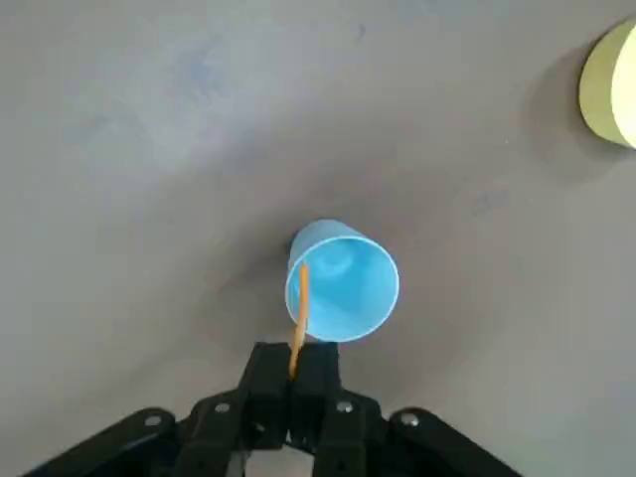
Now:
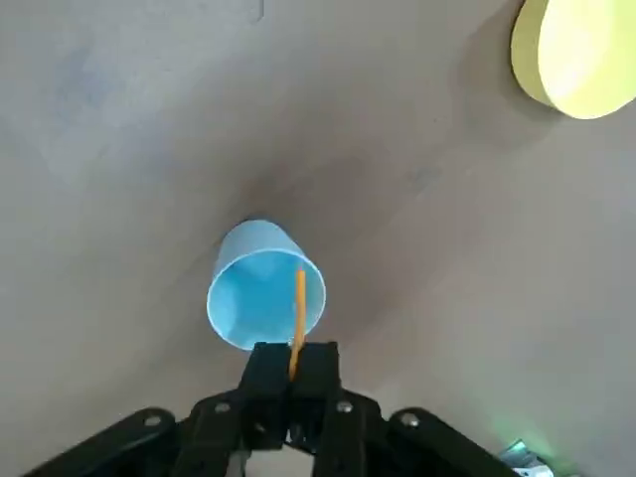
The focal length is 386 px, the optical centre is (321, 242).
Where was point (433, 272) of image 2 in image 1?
[487, 298]
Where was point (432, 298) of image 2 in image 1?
[483, 325]
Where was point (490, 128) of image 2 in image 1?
[554, 161]
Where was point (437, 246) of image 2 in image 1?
[493, 272]
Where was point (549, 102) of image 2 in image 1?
[617, 138]
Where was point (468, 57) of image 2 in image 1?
[539, 92]
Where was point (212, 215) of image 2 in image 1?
[286, 211]
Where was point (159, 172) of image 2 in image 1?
[247, 164]
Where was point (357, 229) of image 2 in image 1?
[419, 243]
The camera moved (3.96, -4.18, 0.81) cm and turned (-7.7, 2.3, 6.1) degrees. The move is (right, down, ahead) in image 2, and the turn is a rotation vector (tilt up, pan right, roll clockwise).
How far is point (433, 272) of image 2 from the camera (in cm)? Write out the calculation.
In image 1: (487, 298)
Lens distortion: small
With the camera's turn undone = (487, 298) rotated by (7.7, -2.3, -6.1) degrees = (470, 229)
Parallax in y = 229 - 272 = -43 px
Pixels from centre = 229 - 242 = -13 px
Depth = (focal length × move down - pixels from centre × move ahead) / parallax = (386 × (-4.18) - (-13) × 0.81) / (-43) = (-1613.48 - (-10.53)) / (-43) = -1602.95 / (-43) = 37.3 cm
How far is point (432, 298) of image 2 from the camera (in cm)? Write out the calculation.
In image 1: (483, 325)
Lens distortion: small
With the camera's turn undone = (483, 325) rotated by (7.7, -2.3, -6.1) degrees = (467, 255)
Parallax in y = 255 - 298 = -43 px
Pixels from centre = 255 - 242 = 13 px
Depth = (focal length × move down - pixels from centre × move ahead) / parallax = (386 × (-4.18) - 13 × 0.81) / (-43) = (-1613.48 - 10.53) / (-43) = -1624.01 / (-43) = 37.8 cm
